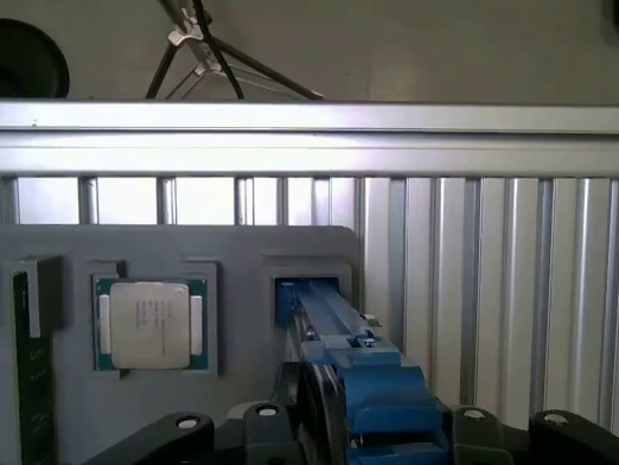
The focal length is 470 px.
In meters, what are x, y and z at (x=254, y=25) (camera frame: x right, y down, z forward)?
(-0.121, -0.456, 1.038)

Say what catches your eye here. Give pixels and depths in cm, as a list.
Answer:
- chip (153, 326): 22.5 cm
- memory module (33, 399): 22.0 cm
- tray (236, 268): 23.6 cm
- disk (367, 389): 11.5 cm

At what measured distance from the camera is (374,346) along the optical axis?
0.142 m

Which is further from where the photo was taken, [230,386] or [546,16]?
[546,16]

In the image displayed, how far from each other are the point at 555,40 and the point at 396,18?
375 mm

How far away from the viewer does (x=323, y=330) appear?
0.163 metres

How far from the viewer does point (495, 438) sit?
0.325 ft

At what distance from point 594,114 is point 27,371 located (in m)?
0.317

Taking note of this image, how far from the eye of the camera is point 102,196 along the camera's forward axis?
0.789ft

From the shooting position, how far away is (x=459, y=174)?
251mm

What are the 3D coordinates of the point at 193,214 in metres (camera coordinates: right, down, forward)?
(-0.060, -0.009, 0.243)

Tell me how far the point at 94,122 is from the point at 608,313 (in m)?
0.296

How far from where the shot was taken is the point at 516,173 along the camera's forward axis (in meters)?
0.253

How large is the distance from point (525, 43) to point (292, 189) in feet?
3.470

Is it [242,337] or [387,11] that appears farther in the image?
[387,11]

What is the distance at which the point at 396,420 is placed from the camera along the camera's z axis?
0.352 ft

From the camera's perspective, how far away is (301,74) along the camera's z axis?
104.8 cm

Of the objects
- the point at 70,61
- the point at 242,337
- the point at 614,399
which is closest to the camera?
the point at 242,337
